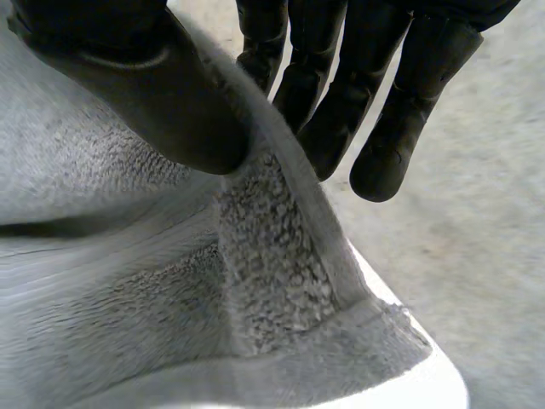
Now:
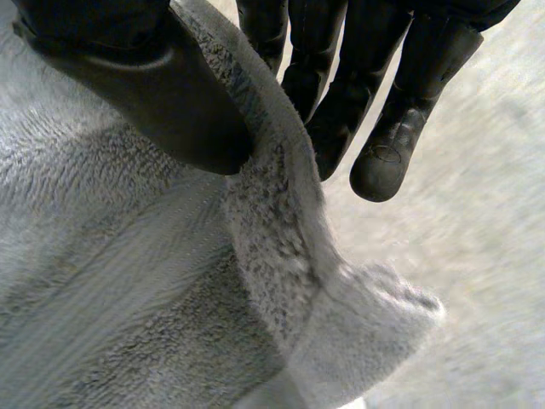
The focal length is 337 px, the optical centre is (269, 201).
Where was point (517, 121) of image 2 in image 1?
out of view
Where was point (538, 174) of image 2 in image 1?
out of view
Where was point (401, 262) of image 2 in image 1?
[500, 206]
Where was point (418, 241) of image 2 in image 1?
[522, 179]
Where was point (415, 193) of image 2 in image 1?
[514, 120]
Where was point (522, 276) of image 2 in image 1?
out of view
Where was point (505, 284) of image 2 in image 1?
out of view
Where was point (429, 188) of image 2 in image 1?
[534, 110]
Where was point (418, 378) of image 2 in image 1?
[532, 344]
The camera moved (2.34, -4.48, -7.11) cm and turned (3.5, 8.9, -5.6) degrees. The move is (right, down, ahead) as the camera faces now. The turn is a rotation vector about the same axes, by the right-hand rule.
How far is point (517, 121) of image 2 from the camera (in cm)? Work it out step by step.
In image 1: out of view, so can't triangulate
Depth ≈ 56.9 cm
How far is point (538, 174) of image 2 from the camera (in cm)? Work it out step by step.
In image 1: out of view, so can't triangulate
Depth ≈ 56.5 cm
